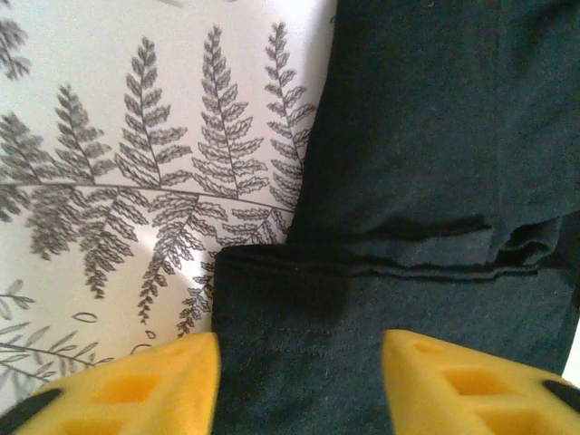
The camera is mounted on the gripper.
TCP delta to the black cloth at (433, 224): Right: 2.0 in, up: 0.5 in and forward: 1.9 in
